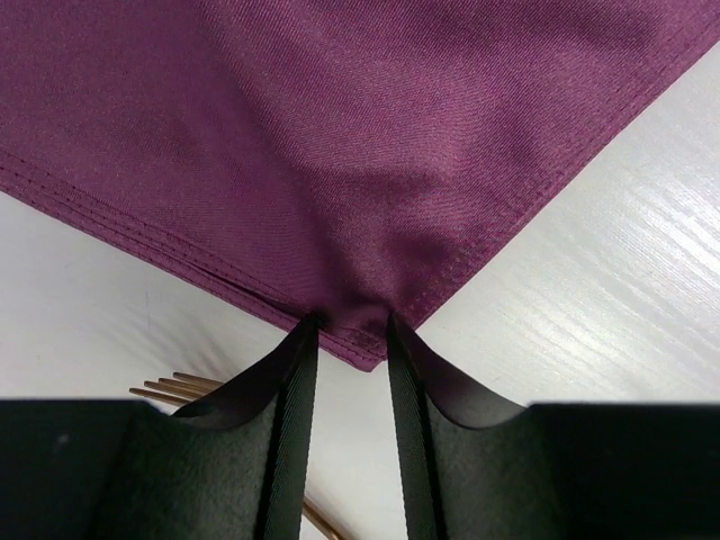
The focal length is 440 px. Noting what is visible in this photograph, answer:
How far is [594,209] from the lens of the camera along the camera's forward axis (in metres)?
0.130

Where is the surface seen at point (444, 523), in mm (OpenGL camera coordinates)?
(12, -37, -65)

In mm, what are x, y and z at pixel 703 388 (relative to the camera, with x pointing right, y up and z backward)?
(134, -45, -171)

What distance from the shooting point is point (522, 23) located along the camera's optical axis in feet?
0.338

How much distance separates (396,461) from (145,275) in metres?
0.129

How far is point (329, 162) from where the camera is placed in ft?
0.389

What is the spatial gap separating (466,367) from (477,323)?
0.82 inches

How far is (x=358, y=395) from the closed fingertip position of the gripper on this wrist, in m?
0.037

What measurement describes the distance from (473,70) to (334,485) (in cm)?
18.2

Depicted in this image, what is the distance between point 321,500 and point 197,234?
14.3 cm

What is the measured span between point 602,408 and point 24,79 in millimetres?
142

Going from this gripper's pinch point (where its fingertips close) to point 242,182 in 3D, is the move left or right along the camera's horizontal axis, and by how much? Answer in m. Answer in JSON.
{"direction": "left", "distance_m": 0.030}

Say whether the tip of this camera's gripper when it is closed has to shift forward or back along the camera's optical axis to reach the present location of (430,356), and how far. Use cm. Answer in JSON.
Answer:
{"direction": "back", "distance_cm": 4.2}

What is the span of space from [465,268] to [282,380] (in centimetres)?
7.0

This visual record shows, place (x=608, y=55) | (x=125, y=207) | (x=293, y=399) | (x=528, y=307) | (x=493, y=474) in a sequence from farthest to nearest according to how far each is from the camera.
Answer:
(x=528, y=307) > (x=125, y=207) > (x=608, y=55) > (x=293, y=399) > (x=493, y=474)

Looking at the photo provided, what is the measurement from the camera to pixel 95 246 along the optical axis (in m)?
0.137

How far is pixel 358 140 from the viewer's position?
11.6 centimetres

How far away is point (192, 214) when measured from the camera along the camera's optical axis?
12.7 centimetres

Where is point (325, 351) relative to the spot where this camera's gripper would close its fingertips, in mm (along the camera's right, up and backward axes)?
(-9, -10, -9)

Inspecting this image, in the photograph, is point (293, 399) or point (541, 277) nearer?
point (293, 399)

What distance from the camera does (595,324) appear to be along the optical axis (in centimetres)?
15.3

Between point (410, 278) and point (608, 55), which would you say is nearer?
point (608, 55)

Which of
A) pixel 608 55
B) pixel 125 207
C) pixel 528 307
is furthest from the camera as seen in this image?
pixel 528 307

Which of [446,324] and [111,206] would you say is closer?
[111,206]

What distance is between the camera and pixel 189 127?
0.373ft

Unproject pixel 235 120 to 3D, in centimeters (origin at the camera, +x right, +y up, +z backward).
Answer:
(-3.2, 3.9, -11.3)

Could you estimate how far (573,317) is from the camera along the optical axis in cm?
15.2
